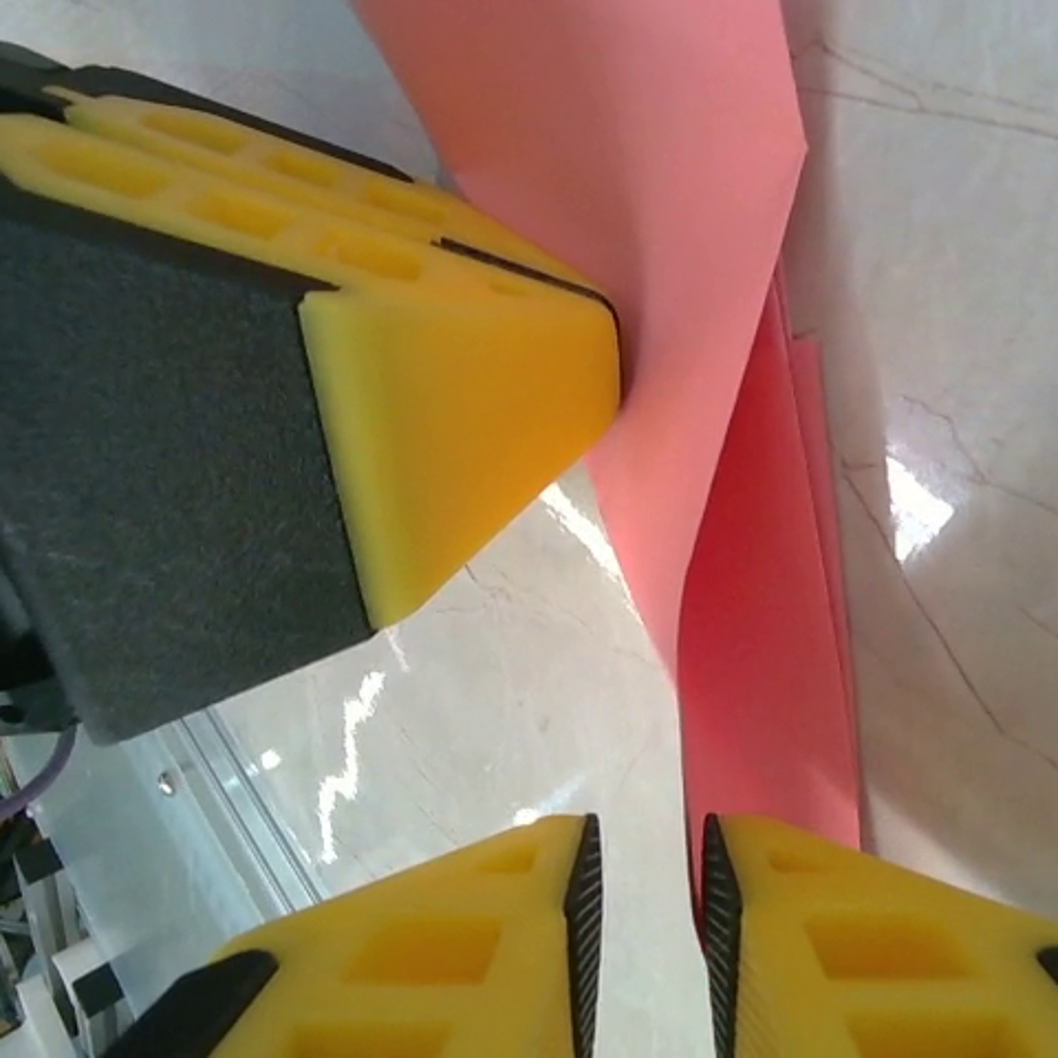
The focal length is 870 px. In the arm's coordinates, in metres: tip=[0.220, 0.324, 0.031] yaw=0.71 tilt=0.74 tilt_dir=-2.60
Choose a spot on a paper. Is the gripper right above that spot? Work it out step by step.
Paper: pixel (627, 131)
Going straight down, the gripper lands at: (761, 772)
Gap right in the picture ~ -0.021 m
Gap up in the picture ~ 0.074 m
Picture right, in the arm's axes = (cos(yaw), sin(yaw)) = (cos(0.71), sin(0.71)) = (0.758, 0.652)
Picture up, in the arm's axes = (-sin(yaw), cos(yaw)) = (-0.652, 0.758)
Move = gap right * picture right + gap up * picture up = -0.021 * (0.758, 0.652) + 0.074 * (-0.652, 0.758) = (-0.064, 0.042) m
Target = tip + move = (0.220, 0.324) + (-0.064, 0.042) = (0.156, 0.366) m
Distance to move = sqrt((-0.064)**2 + 0.042**2) = 0.077 m
Lined up (within 0.02 m)? 0.077 >= 0.02, so no
